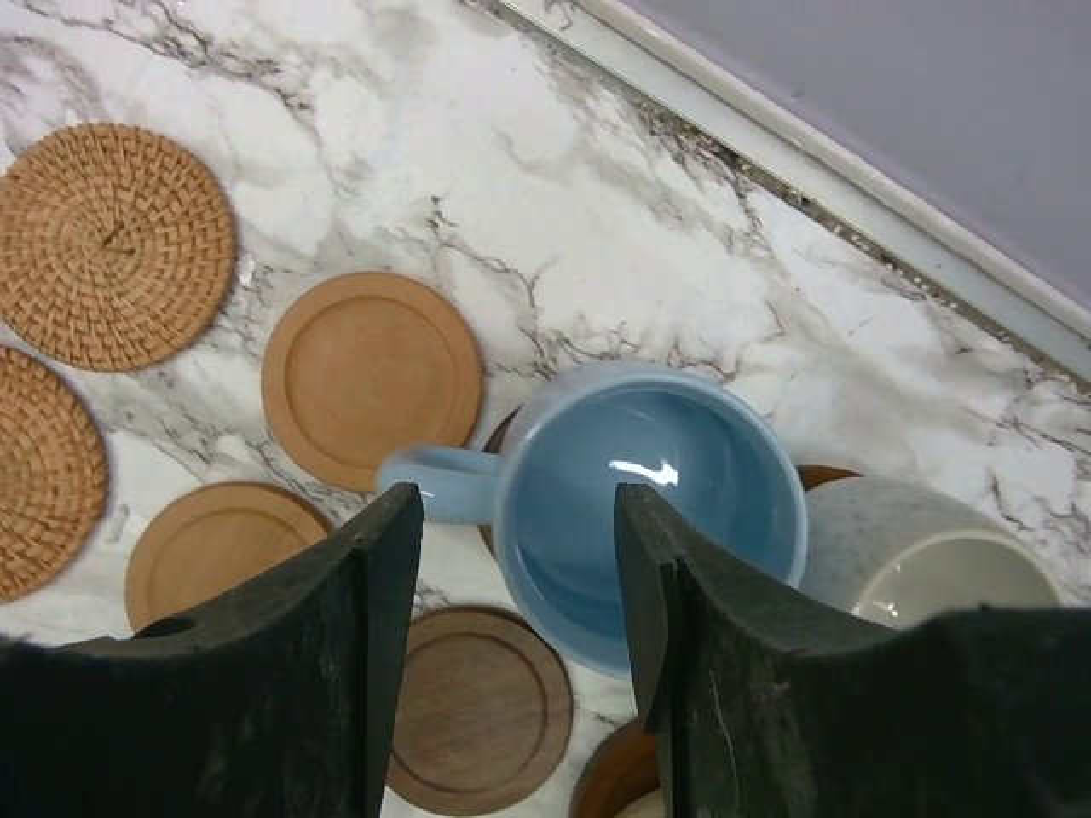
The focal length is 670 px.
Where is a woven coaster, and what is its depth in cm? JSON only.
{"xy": [115, 220], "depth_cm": 26.8}
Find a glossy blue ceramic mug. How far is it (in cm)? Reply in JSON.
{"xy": [611, 425], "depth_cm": 26.9}
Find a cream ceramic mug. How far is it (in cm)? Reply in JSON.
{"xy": [899, 554], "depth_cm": 19.8}
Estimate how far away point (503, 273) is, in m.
0.282
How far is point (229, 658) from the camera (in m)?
0.057
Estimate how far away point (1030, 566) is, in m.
0.203
